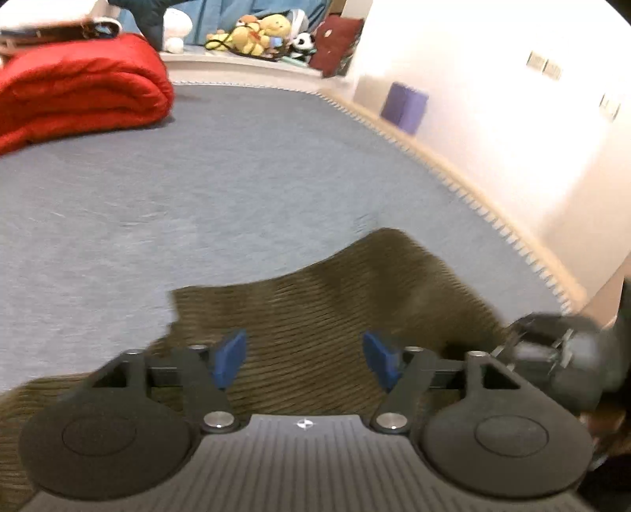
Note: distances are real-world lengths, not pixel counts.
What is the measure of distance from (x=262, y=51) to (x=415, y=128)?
2.840 feet

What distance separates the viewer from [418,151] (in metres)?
0.967

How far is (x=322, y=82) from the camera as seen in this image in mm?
1296

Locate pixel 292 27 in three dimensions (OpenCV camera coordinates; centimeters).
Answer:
(-10.0, -137.7, 126.2)

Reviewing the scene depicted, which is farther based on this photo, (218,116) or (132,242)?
(218,116)

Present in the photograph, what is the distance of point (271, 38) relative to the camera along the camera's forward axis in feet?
3.671

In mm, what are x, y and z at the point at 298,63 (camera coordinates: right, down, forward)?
(-59, -1051, 1242)

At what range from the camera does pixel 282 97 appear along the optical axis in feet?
3.636

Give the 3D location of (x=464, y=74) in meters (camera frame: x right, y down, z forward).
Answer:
(0.750, -0.934, 1.039)

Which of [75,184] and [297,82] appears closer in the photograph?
[75,184]

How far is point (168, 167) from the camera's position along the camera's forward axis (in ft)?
1.655

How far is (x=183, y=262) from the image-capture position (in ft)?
1.154

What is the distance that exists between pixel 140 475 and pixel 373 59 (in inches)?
69.60

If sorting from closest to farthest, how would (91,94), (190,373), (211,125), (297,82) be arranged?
(190,373) < (91,94) < (211,125) < (297,82)

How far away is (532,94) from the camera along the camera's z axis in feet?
2.687

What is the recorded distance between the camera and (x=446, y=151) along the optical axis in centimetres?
126.9

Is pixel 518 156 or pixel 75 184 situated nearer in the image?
pixel 75 184

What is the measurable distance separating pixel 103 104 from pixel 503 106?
4.877ft

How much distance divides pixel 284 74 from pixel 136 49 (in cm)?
84.8

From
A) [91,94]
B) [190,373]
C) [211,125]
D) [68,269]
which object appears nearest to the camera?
[190,373]

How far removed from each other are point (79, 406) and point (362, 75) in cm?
173.4

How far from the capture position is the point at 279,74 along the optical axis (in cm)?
116.5

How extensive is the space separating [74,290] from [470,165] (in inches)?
58.88
